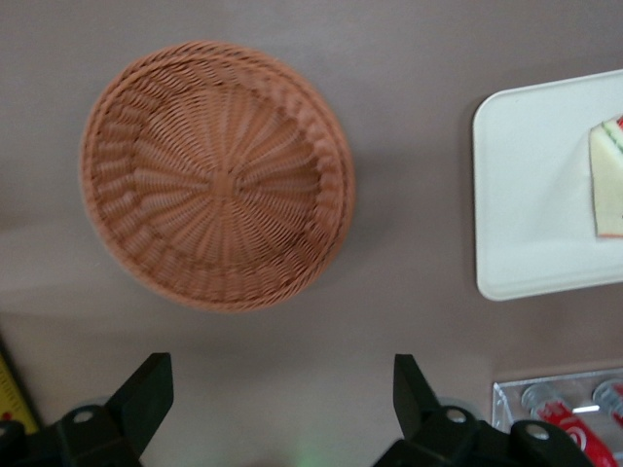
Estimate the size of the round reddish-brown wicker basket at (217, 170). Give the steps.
Real size ≈ 28.8 cm
Opposite edges: (118, 76), (318, 276)
Size in the image = √((318 - 118)² + (276 - 76)²) = 283 px
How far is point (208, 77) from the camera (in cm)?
39.0
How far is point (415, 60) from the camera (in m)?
0.412
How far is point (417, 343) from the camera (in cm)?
54.2
